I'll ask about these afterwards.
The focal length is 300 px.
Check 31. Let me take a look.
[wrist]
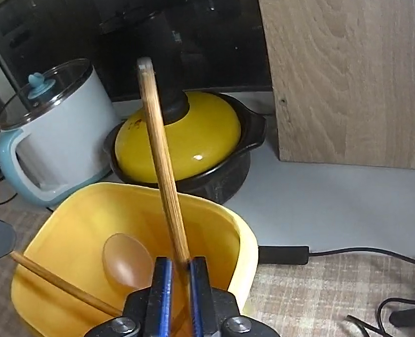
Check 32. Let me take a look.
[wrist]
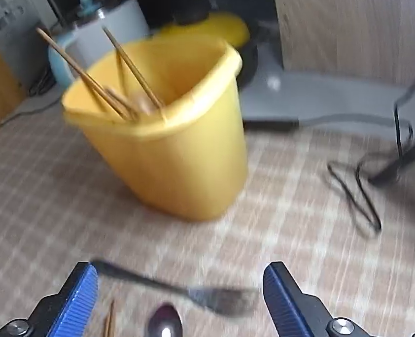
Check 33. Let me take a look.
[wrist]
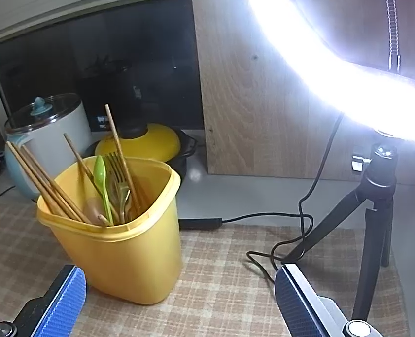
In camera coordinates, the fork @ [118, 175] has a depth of 13.7 inches.
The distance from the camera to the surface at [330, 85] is 8.2 inches.
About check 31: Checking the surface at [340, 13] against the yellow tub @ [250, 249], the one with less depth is the yellow tub @ [250, 249].
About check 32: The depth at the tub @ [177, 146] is 8.0 inches.
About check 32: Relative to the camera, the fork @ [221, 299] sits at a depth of 9.3 inches.
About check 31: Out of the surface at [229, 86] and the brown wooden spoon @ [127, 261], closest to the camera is the brown wooden spoon @ [127, 261].
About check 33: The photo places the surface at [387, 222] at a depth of 9.0 inches.
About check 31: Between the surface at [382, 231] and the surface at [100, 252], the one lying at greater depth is the surface at [382, 231].
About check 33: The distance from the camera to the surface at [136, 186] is 13.8 inches.
